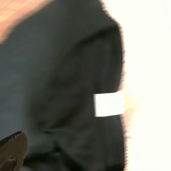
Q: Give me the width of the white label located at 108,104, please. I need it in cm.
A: roughly 4.0 centimeters
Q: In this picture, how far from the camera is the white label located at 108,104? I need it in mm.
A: roughly 208 millimeters
